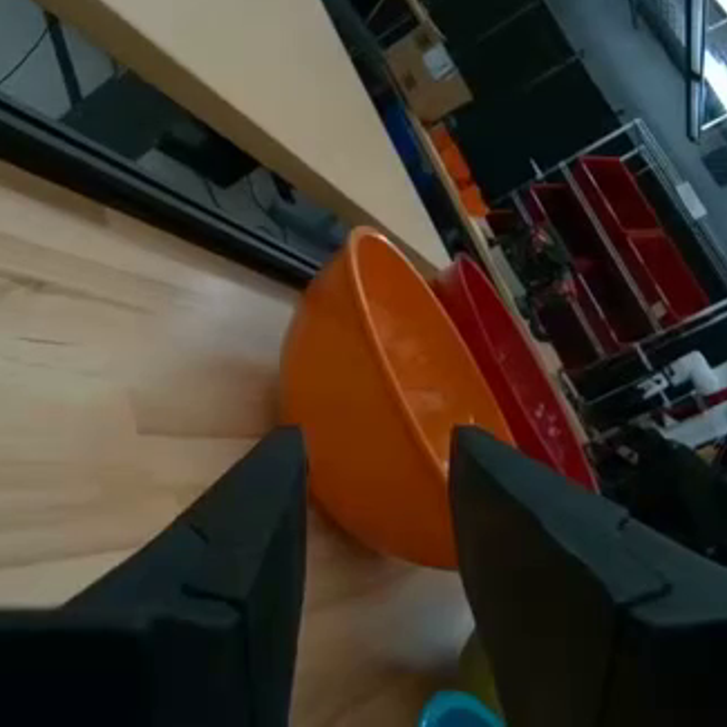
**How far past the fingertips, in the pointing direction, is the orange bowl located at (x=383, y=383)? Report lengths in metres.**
0.20

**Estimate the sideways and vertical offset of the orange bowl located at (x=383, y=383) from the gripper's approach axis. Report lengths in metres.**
0.02 right / 0.08 down

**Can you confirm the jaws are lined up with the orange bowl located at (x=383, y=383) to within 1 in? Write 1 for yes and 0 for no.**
0

